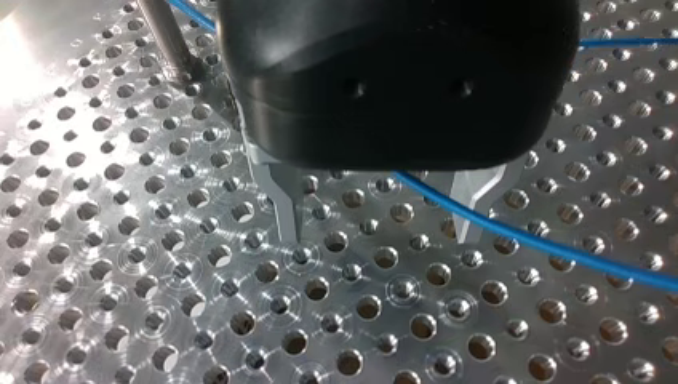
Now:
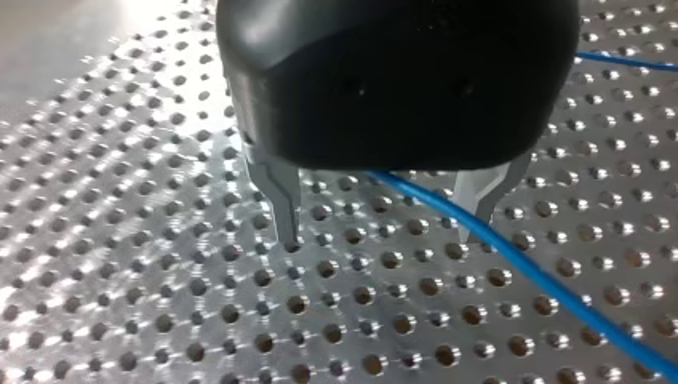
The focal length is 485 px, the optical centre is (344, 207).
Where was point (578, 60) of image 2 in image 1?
[580, 50]
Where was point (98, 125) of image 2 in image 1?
[12, 263]
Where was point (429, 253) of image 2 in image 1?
[521, 323]
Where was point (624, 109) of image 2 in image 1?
[651, 91]
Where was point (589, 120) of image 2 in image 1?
[622, 112]
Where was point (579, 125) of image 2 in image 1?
[614, 120]
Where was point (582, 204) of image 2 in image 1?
[659, 212]
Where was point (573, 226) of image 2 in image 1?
[662, 242]
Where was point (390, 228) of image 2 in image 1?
[462, 302]
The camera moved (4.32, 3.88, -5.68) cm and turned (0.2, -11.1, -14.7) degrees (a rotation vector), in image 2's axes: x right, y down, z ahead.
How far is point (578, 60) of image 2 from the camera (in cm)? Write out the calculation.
In image 1: (580, 50)
Lens distortion: small
Without the rotation = (580, 50) rotated by (-0.2, 11.1, 14.7) degrees = (747, 118)
Disparity in x = 747 - 578 = 169 px
Pixels from centre = 747 - 344 = 403 px
Depth = (focal length * move right - pixels from centre * move ahead) / disparity = (485 * 4.32 - 403 * (-5.68)) / 169 = (2095.2 - (-2289.04)) / 169 = 4384.24 / 169 = 25.9 cm
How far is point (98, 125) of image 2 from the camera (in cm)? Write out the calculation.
In image 1: (12, 263)
Lens distortion: small
Without the rotation = (12, 263) rotated by (-0.2, 11.1, 14.7) degrees = (131, 193)
Disparity in y = 193 - 125 = 68 px
Pixels from centre = 193 - 207 = -14 px
Depth = (focal length * move down - pixels from centre * move ahead) / disparity = (485 * 3.88 - (-14) * (-5.68)) / 68 = (1881.8 - 79.52) / 68 = 1802.28 / 68 = 26.5 cm
